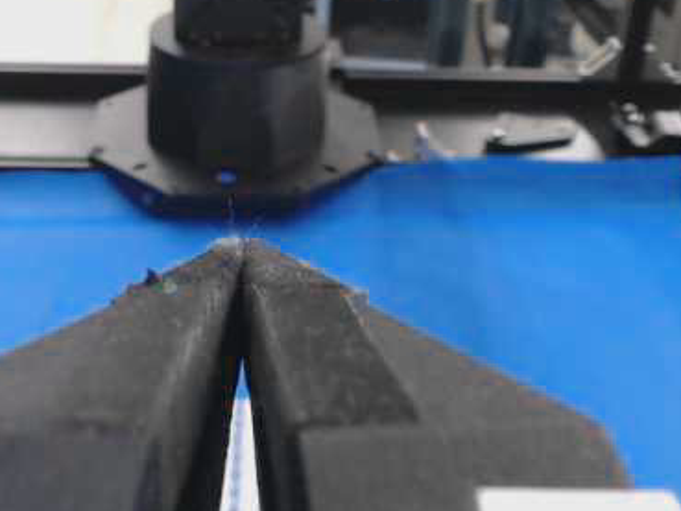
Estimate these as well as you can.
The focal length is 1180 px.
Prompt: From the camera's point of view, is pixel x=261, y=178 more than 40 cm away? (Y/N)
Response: Y

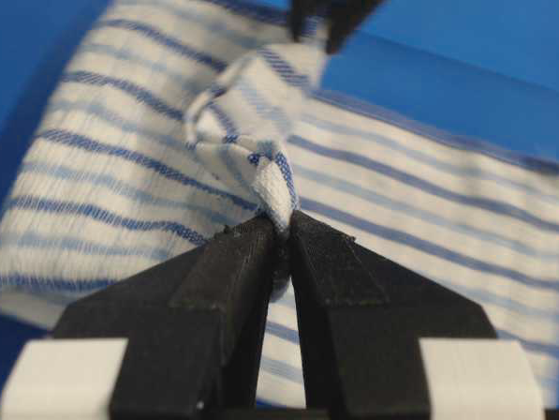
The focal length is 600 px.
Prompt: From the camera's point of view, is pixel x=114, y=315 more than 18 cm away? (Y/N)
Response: N

